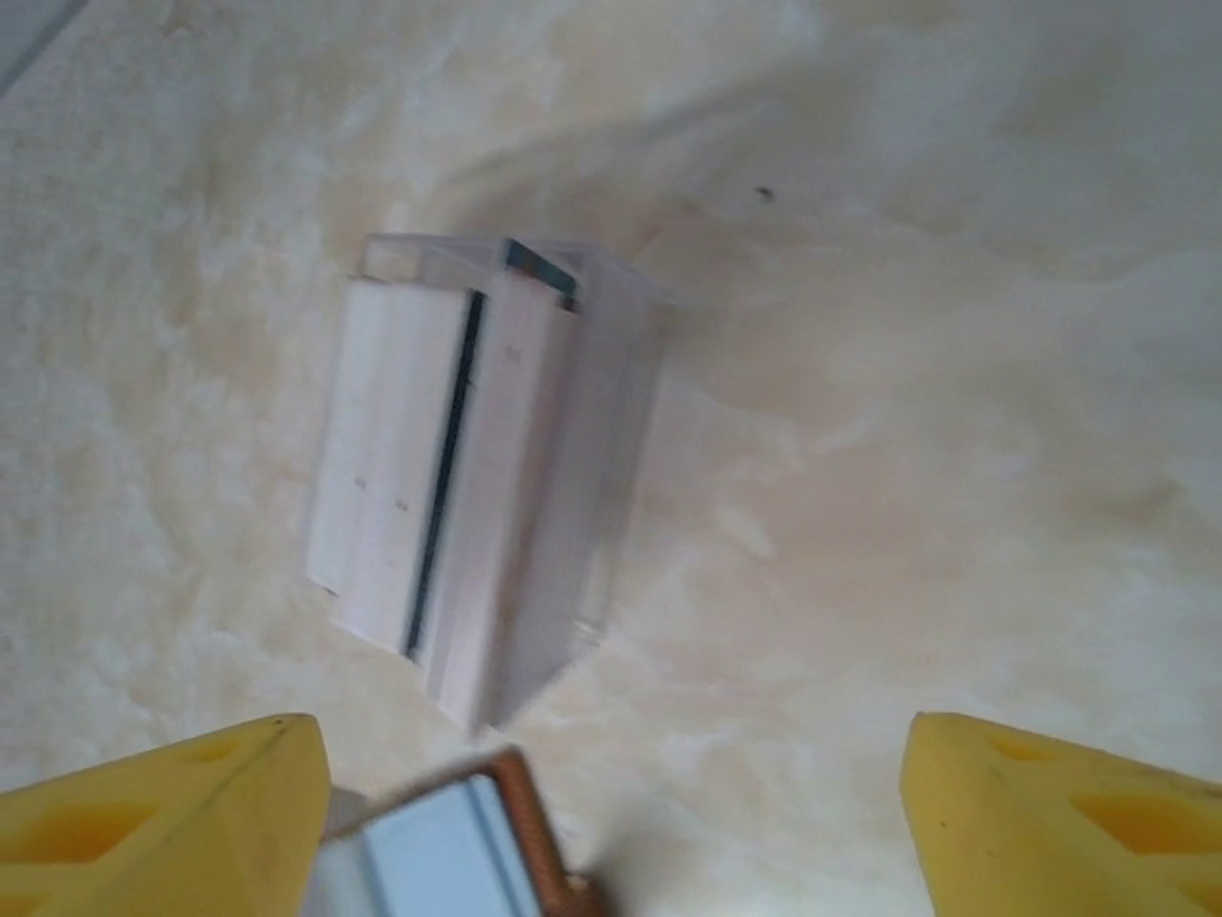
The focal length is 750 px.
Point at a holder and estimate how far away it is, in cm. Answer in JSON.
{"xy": [449, 862], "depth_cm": 23.9}
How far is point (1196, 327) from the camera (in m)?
0.144
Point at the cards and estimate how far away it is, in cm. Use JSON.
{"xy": [487, 488], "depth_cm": 14.2}
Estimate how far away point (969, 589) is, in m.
0.166
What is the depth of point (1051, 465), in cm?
15.7
